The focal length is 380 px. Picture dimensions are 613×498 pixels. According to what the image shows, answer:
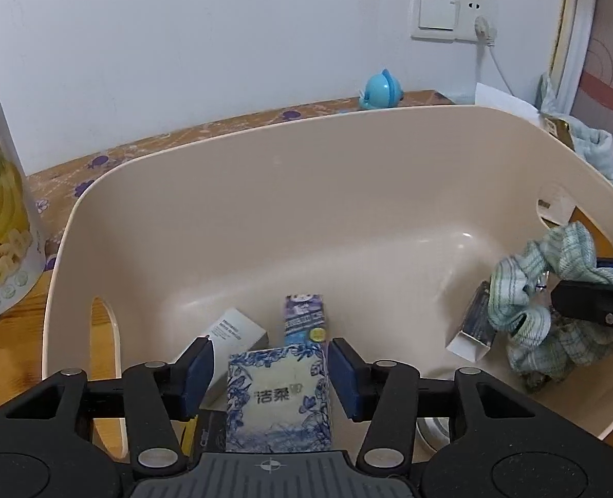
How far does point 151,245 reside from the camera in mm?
220

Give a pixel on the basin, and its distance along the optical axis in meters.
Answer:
(375, 186), 0.260 meters

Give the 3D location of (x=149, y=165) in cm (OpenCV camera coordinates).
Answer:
(-8.4, -4.5, 19.1)

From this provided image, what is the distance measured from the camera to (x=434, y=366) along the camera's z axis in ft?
0.759

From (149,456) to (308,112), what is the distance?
1.565 feet

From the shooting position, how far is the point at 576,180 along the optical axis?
0.679 feet

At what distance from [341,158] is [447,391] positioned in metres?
0.173

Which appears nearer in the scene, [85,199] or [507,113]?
[85,199]

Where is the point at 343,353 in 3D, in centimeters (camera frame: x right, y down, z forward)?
(1.3, 3.5, 12.5)

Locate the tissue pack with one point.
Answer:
(279, 399)

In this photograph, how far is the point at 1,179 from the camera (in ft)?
0.752

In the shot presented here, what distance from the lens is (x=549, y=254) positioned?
16.8 cm

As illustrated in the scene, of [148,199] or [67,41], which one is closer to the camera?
[148,199]

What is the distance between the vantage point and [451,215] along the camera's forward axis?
30.1cm

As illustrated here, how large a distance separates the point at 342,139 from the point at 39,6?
0.369 meters

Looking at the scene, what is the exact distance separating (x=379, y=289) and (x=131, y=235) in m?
0.172

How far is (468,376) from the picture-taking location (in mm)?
93

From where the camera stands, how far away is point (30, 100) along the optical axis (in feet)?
1.129

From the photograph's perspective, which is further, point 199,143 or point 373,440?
point 199,143
